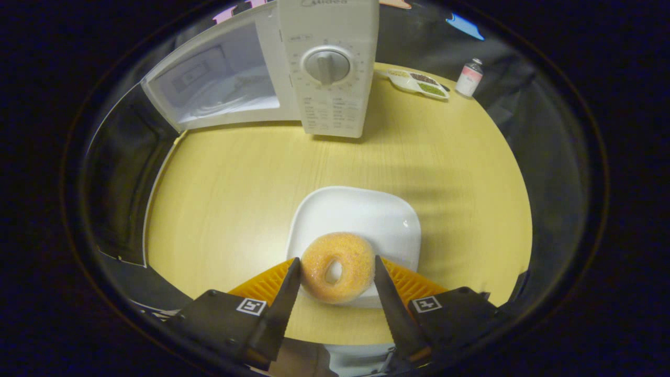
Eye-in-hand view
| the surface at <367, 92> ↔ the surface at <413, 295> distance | 20.4 centimeters |
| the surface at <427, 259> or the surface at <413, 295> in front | The surface at <413, 295> |
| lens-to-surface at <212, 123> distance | 22.5 centimeters |
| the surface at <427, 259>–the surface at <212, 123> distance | 42.5 centimeters |
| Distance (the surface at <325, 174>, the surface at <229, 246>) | 16.7 centimeters |
